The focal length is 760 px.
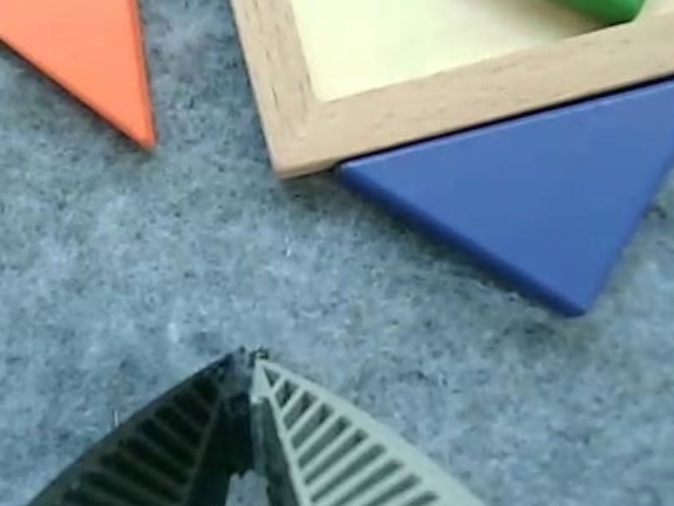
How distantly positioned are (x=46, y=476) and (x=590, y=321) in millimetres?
98

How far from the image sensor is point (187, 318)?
0.131 metres

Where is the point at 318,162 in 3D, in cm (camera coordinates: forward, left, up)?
(12.6, 0.3, 1.5)

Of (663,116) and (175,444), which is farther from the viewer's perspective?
(663,116)

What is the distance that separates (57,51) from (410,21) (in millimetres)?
61

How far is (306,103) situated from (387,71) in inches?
0.67

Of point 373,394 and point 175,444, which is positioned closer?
point 175,444

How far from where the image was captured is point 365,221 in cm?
13.4

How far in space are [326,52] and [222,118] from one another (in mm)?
22

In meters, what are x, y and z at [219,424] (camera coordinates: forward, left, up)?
(0.111, 0.017, -0.025)

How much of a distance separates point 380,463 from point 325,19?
78 mm

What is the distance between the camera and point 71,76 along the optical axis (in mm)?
125

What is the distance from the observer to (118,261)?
0.132m

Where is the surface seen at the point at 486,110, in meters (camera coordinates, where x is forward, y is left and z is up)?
(0.127, -0.024, 0.023)

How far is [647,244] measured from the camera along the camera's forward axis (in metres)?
0.135

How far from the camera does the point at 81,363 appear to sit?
0.130 m

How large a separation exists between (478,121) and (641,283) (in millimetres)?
40

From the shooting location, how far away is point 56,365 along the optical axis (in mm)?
130

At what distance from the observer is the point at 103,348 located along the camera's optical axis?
131 millimetres

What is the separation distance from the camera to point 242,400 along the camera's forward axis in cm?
11.9
